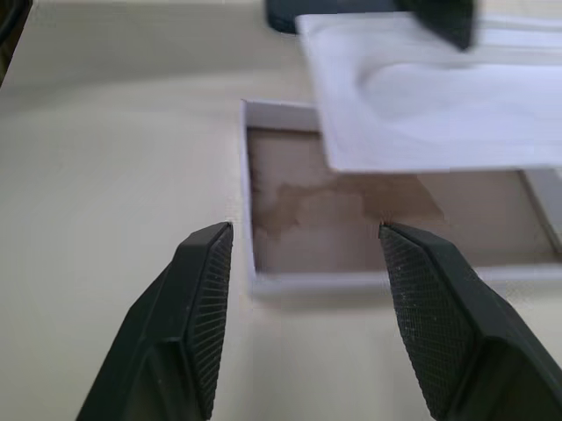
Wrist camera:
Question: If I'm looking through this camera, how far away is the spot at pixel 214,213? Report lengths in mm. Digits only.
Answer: 158

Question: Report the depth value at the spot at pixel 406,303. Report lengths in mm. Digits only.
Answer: 85

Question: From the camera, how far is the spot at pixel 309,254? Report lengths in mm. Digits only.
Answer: 154

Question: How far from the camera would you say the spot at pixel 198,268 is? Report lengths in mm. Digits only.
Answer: 69

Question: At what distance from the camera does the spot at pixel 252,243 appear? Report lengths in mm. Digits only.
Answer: 154

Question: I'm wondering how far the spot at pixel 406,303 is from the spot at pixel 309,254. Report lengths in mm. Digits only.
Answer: 72

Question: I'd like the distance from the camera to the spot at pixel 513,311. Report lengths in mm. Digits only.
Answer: 61

